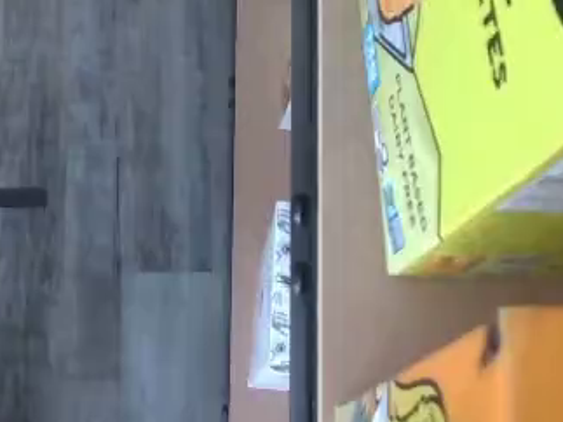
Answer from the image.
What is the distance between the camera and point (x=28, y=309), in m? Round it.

approx. 0.98 metres

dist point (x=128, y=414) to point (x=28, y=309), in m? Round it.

approx. 0.13 metres

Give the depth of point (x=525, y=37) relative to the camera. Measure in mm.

approx. 175 millimetres

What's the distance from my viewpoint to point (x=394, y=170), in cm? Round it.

approx. 25 centimetres

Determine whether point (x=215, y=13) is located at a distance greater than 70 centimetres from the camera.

yes

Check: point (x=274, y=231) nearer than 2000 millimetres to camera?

yes

